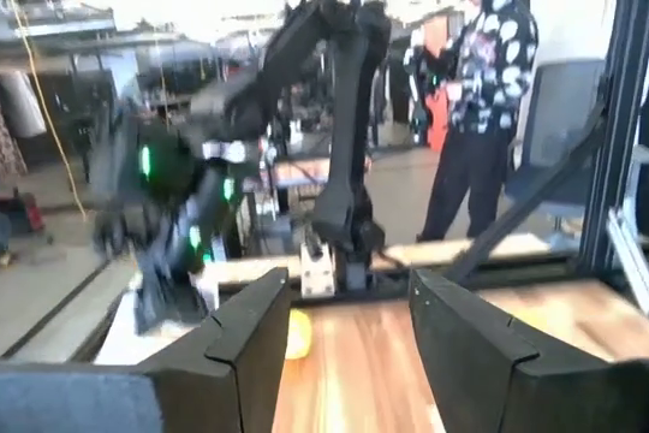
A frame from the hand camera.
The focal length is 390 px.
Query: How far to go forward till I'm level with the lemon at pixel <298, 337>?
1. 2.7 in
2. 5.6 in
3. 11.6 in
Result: 3.
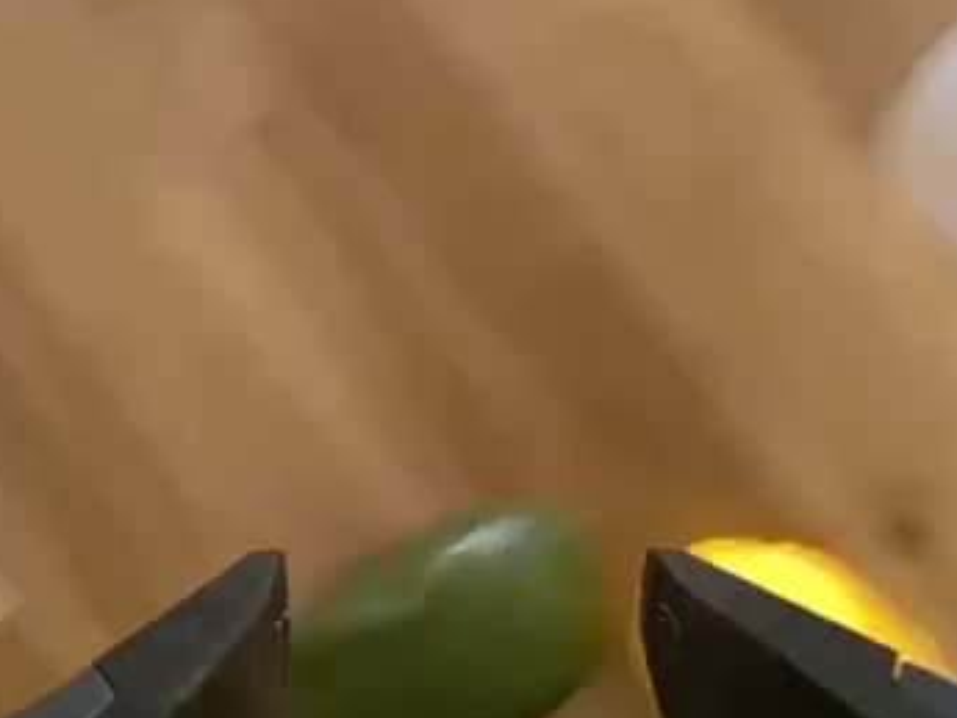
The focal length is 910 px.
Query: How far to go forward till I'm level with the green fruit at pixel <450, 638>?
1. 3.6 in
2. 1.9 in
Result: 2.
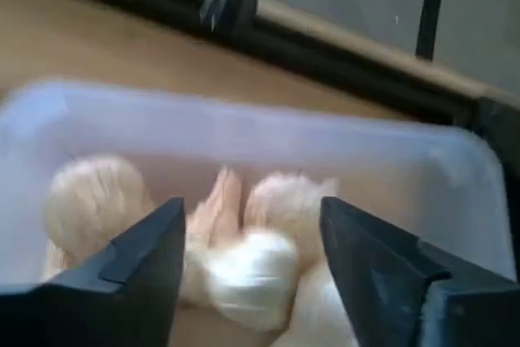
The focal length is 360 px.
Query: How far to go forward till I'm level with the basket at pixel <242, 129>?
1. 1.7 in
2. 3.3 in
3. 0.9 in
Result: 1.
